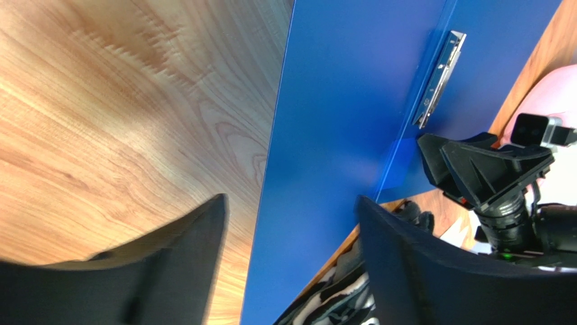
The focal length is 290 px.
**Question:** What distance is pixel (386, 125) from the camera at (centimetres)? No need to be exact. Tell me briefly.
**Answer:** In this image, the depth of pixel (386, 125) is roughly 29 centimetres.

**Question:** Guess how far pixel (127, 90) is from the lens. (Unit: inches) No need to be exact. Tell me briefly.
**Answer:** From the viewpoint of this photo, pixel (127, 90) is 6 inches away.

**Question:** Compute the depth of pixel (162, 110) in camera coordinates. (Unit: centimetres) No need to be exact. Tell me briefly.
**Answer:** Relative to the camera, pixel (162, 110) sits at a depth of 17 centimetres.

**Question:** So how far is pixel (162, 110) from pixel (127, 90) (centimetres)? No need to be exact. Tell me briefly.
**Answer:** The segment joining pixel (162, 110) and pixel (127, 90) has a length of 2 centimetres.

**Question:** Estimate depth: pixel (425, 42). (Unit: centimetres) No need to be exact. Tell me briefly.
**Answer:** The range from the camera to pixel (425, 42) is 27 centimetres.

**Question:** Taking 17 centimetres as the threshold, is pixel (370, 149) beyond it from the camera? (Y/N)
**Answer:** Y

